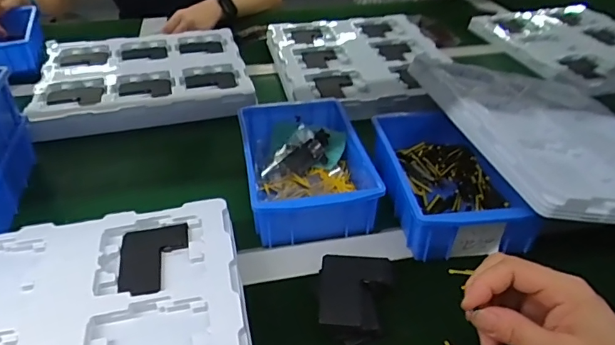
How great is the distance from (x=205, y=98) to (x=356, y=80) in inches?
9.88

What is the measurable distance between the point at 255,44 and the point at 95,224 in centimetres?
69.8

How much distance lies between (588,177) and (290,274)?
13.64 inches

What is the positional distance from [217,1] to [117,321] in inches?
31.95

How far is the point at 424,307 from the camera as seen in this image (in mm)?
419

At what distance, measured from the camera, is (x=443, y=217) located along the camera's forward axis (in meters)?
0.423

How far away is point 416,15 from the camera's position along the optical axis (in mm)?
1150

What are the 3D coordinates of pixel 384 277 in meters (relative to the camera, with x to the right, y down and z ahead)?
(0.070, 0.095, 0.418)

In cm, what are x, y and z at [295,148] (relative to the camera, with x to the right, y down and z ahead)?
(-1.5, -3.0, 57.4)

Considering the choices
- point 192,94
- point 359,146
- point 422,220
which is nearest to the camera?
point 422,220

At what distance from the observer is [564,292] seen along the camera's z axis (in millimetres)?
293

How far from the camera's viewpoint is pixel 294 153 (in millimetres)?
569

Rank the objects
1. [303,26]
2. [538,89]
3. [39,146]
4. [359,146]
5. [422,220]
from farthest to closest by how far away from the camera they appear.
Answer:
[303,26] → [538,89] → [39,146] → [359,146] → [422,220]

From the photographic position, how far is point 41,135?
2.055 feet

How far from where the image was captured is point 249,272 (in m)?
0.448

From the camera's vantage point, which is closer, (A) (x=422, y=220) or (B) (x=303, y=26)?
(A) (x=422, y=220)

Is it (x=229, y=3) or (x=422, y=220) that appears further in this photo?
(x=229, y=3)

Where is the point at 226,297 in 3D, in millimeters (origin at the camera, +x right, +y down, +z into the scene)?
(-66, 102, 379)

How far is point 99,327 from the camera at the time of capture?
0.367 meters

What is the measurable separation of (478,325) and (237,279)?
19.7 centimetres

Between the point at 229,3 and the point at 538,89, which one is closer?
the point at 538,89

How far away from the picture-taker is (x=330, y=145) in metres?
0.575

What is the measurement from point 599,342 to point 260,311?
0.254 metres
